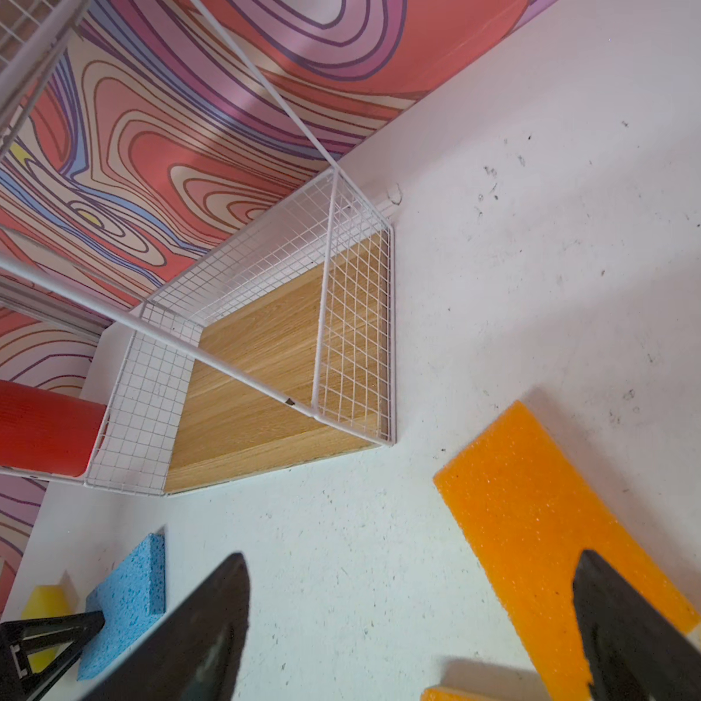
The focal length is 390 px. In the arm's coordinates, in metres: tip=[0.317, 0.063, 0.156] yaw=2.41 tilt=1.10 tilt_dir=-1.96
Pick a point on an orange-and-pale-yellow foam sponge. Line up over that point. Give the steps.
Orange-and-pale-yellow foam sponge: pixel (530, 514)
Where the gripper would land: (548, 581)
Offset right in the picture ≈ -0.003 m
Offset up in the picture ≈ 0.028 m
Picture right, in the arm's axes = (cos(yaw), sin(yaw)) = (cos(2.41), sin(2.41)) = (-0.744, 0.668)
Picture up, in the arm's axes = (-sin(yaw), cos(yaw)) = (-0.668, -0.744)
Move = offset right × picture right + offset up × picture up = -0.003 × (-0.744, 0.668) + 0.028 × (-0.668, -0.744) = (-0.016, -0.023) m
Target = tip + move = (0.317, 0.063) + (-0.016, -0.023) = (0.301, 0.040) m
Distance to move = √((-0.016)² + (-0.023)²) = 0.028 m
Lined up before moving (within 0.02 m)? 0.028 ≥ 0.02, so no
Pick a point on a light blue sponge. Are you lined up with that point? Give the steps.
Light blue sponge: pixel (129, 594)
Where the gripper would land: (548, 581)
Offset right in the picture ≈ -0.409 m
Offset up in the picture ≈ -0.002 m
Picture right, in the arm's axes = (cos(yaw), sin(yaw)) = (cos(2.41), sin(2.41)) = (-0.744, 0.668)
Picture up, in the arm's axes = (-sin(yaw), cos(yaw)) = (-0.668, -0.744)
Move = offset right × picture right + offset up × picture up = -0.409 × (-0.744, 0.668) + (-0.002) × (-0.668, -0.744) = (0.306, -0.272) m
Target = tip + move = (0.317, 0.063) + (0.306, -0.272) = (0.623, -0.209) m
Distance to move = √(0.306² + (-0.272)²) = 0.409 m
Lined up (within 0.02 m)? 0.409 ≥ 0.02, so no
